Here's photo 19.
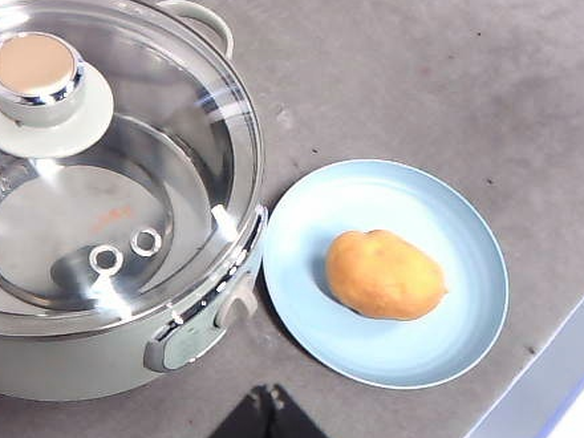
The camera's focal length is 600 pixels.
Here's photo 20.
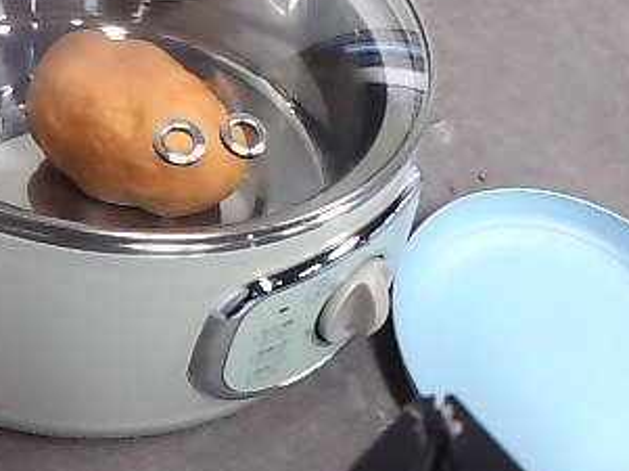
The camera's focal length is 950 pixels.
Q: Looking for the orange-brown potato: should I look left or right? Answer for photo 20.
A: left
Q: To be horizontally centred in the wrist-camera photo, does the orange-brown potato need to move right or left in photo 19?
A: left
